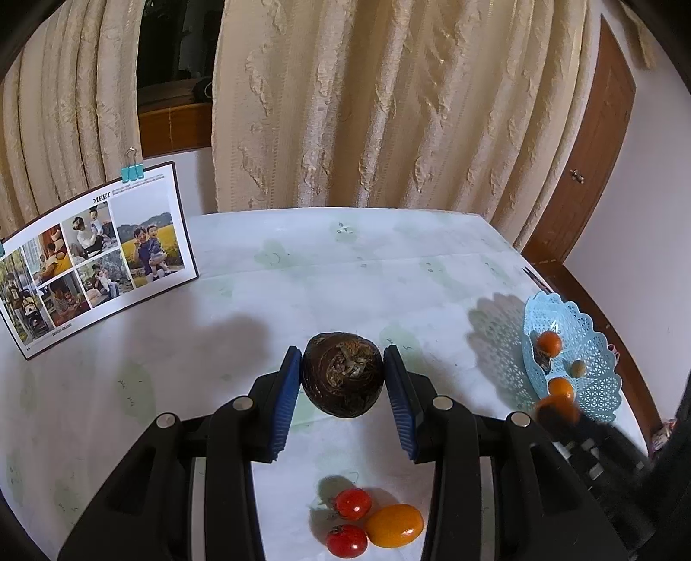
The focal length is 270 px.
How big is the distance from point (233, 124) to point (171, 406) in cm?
51.3

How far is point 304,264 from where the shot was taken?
334 mm

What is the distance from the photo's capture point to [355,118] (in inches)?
20.45

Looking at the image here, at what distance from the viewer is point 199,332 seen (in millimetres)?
235

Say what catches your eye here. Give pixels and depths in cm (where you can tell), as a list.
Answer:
- clipped photo board [95, 259]
- dark brown round fruit [342, 380]: 10.3 cm
- orange-yellow fruit [394, 525]
- wooden door [592, 151]
- table [345, 268]: 34.2 cm

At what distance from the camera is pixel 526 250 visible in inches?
55.01

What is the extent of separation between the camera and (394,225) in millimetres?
438

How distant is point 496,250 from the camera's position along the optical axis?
1.530 ft

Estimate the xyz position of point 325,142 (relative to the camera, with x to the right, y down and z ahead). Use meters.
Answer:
(-0.049, -0.339, 0.588)

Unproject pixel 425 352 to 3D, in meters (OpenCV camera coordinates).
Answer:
(0.085, 0.076, 0.267)

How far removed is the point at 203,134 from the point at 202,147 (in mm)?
36

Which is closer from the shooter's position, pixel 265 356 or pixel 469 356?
pixel 265 356

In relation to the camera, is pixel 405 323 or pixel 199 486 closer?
pixel 199 486

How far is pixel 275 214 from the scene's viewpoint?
37.2 cm

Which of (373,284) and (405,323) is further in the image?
(373,284)

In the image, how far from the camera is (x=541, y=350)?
10.33 inches

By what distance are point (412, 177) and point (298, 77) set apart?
0.373 meters

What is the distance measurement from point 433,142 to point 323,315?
519 millimetres
